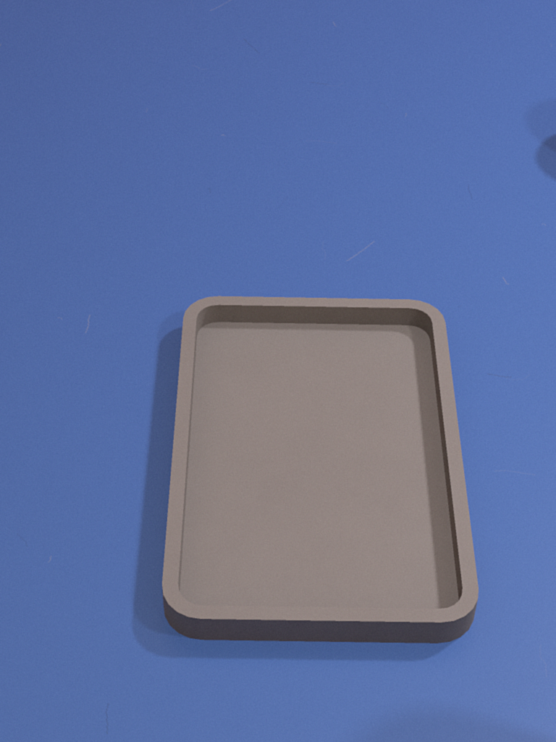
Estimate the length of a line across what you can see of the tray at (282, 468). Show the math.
Actual size ≈ 12.6 cm
Edge pixels: (172, 467), (463, 471)
Size in the image = √((463 - 172)² + (471 - 467)²) = 291 px
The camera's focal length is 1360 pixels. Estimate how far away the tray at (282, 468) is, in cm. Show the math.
Depth = focal length · actual size / size in the image = 1360 · 12.6 / 291 = 58.9 cm
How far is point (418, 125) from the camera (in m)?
0.797
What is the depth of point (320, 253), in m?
0.712
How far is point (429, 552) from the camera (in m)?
0.569
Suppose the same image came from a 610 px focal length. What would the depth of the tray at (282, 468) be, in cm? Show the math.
Depth = focal length · actual size / size in the image = 610 · 12.6 / 291 = 26.4 cm
